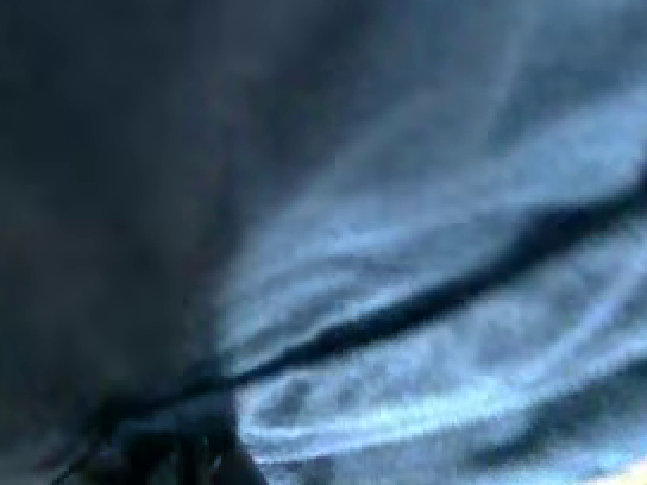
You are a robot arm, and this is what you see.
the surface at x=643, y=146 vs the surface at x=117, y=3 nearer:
The surface at x=117, y=3
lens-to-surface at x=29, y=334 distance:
89 millimetres
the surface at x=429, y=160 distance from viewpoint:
106 millimetres
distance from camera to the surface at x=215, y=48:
78 millimetres
